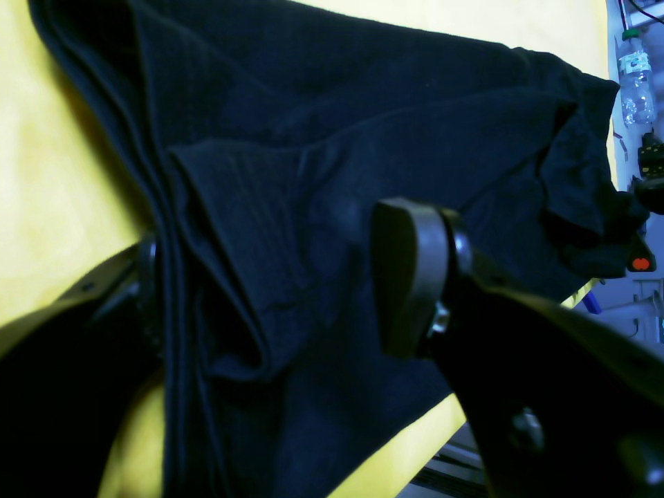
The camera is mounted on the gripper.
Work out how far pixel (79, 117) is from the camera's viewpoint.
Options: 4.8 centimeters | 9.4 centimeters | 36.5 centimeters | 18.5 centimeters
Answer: 9.4 centimeters
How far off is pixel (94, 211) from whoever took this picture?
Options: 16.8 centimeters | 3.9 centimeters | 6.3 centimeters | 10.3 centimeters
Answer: 10.3 centimeters
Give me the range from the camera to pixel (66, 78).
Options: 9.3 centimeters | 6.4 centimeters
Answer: 9.3 centimeters
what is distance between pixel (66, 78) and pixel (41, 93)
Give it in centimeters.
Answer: 0.9 centimeters.
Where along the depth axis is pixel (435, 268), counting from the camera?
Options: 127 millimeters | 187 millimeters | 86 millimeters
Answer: 86 millimeters
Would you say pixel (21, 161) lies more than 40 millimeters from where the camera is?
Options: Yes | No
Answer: Yes
